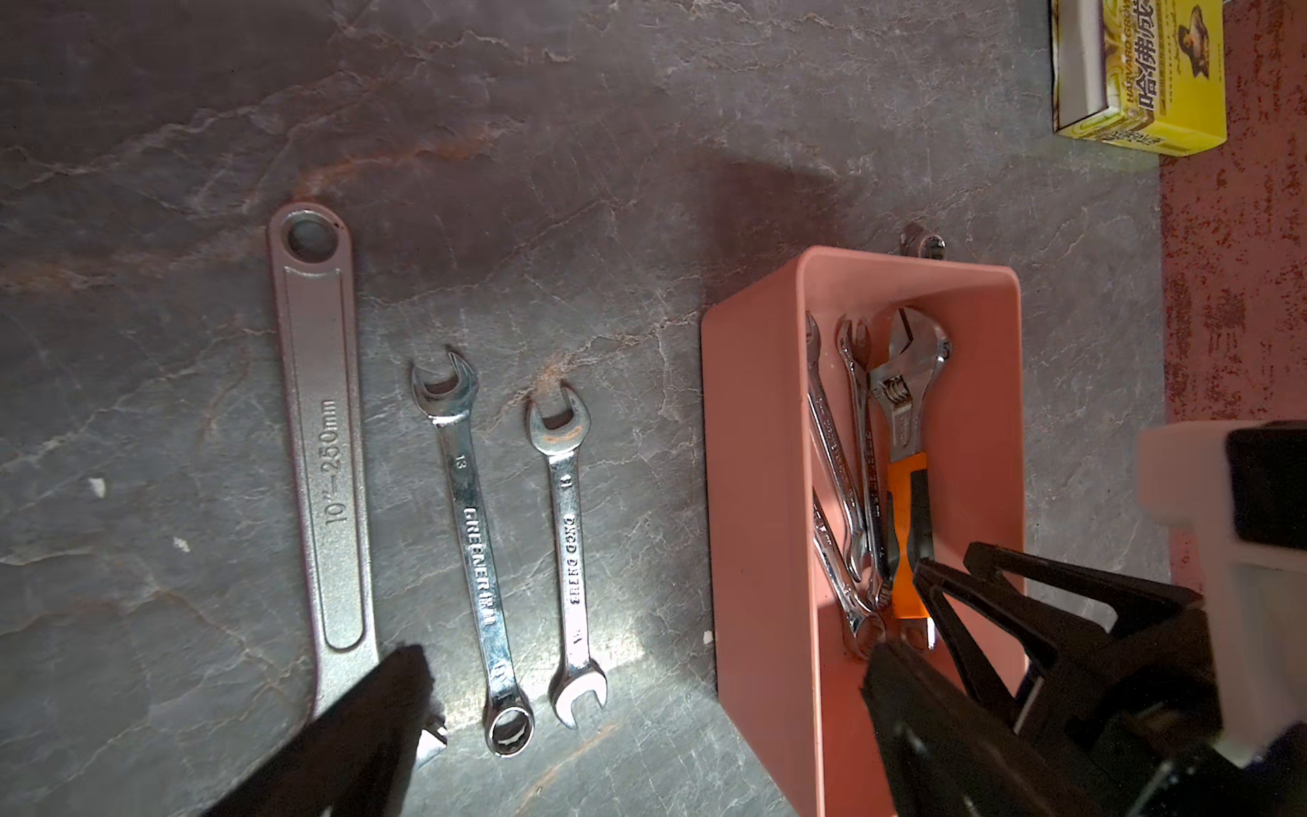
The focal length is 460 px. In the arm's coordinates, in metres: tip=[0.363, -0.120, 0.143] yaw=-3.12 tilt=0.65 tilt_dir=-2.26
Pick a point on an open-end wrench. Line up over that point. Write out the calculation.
Open-end wrench: pixel (510, 719)
Going straight down, the gripper lands at: (523, 525)
Gap right in the image ~ -0.007 m
Gap up in the image ~ -0.081 m
Image right, in the arm's axes = (cos(yaw), sin(yaw)) = (cos(-3.12), sin(-3.12)) = (-1.000, -0.022)
Image up, in the arm's axes = (-sin(yaw), cos(yaw)) = (0.022, -1.000)
Move = gap right * image right + gap up * image up = -0.007 * (-1.000, -0.022) + (-0.081) * (0.022, -1.000) = (0.005, 0.081) m
Goal = tip + move = (0.363, -0.120) + (0.005, 0.081) = (0.368, -0.039) m
Length of the move = sqrt(0.005**2 + 0.081**2) = 0.081 m
Already lined up (within 0.02 m)? 0.081 >= 0.02, so no
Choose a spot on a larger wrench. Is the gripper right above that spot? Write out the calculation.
Larger wrench: pixel (310, 253)
Going straight down, the gripper lands at: (523, 525)
Gap right in the image ~ -0.081 m
Gap up in the image ~ 0.107 m
Image right, in the arm's axes = (cos(yaw), sin(yaw)) = (cos(-3.12), sin(-3.12)) = (-1.000, -0.022)
Image up, in the arm's axes = (-sin(yaw), cos(yaw)) = (0.022, -1.000)
Move = gap right * image right + gap up * image up = -0.081 * (-1.000, -0.022) + 0.107 * (0.022, -1.000) = (0.083, -0.105) m
Goal = tip + move = (0.363, -0.120) + (0.083, -0.105) = (0.446, -0.225) m
Length of the move = sqrt(0.083**2 + (-0.105)**2) = 0.134 m
Lined up (within 0.02 m)? 0.134 >= 0.02, so no
